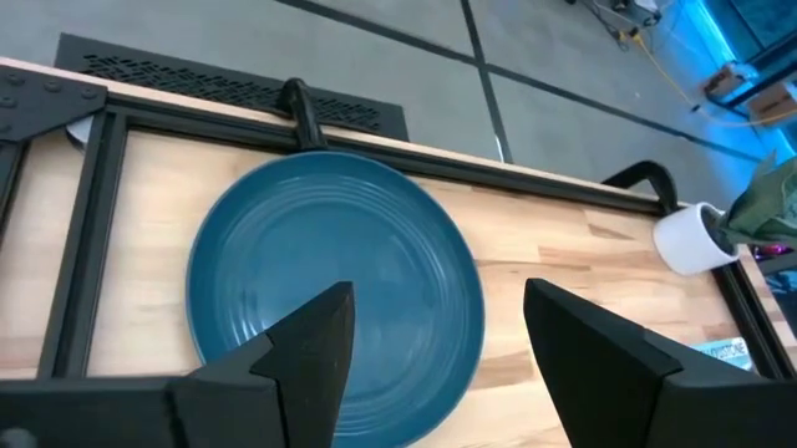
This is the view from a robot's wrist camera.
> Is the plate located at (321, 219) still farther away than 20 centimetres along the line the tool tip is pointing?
yes
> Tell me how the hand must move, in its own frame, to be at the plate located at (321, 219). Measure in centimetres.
You'd move 8.4 centimetres to the left, 6.3 centimetres down and 25.2 centimetres forward.
